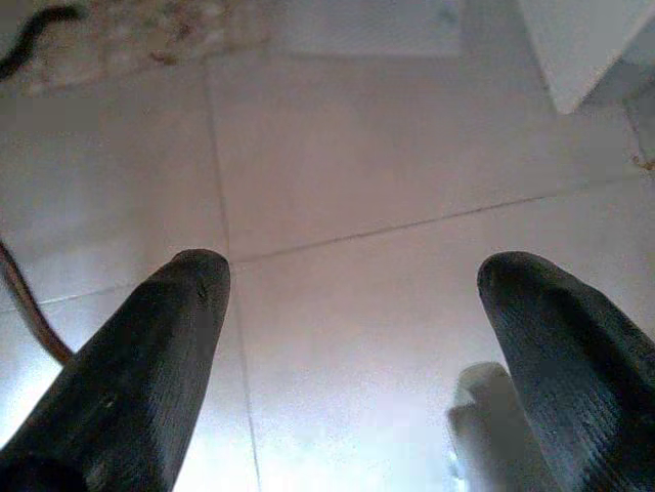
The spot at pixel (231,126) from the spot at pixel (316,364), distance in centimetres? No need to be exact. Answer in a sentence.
From the spot at pixel (231,126) to the spot at pixel (316,364) it is 36 centimeters.

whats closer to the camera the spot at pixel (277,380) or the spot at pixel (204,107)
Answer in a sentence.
Weighing the spot at pixel (277,380) against the spot at pixel (204,107) for camera distance, the nearer is the spot at pixel (277,380).

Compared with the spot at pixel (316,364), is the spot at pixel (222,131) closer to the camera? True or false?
False

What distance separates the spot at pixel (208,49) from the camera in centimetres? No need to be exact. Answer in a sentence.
From where the picture was taken, the spot at pixel (208,49) is about 64 centimeters away.

